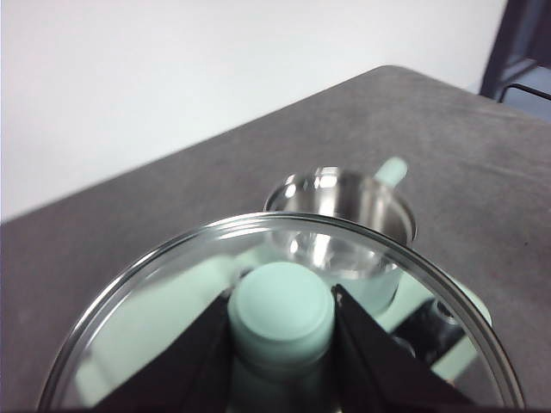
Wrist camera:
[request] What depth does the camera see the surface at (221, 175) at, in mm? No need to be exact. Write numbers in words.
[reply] Six hundred seventy-two millimetres
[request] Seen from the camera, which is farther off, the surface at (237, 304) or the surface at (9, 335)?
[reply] The surface at (9, 335)
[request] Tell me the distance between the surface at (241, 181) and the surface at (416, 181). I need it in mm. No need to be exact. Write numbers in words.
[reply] Two hundred ninety-seven millimetres
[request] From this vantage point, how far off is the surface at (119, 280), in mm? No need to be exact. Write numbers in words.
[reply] One hundred sixty-three millimetres
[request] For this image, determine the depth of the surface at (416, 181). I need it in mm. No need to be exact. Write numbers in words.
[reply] Six hundred sixty-seven millimetres
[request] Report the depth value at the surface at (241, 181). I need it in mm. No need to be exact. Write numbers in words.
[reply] Six hundred sixty-one millimetres
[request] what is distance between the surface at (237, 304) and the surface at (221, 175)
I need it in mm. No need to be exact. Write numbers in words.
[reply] Five hundred eighty-two millimetres
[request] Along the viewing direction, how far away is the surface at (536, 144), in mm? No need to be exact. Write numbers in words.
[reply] Seven hundred fifty-four millimetres
